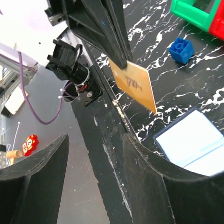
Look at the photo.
[request] Left or right of the gripper: the holder at 202,149?
[reply] Right
[request] How far must the end effector move forward until its tips are level with the holder at 202,149? Roughly is fine.
[reply] About 0.08 meters
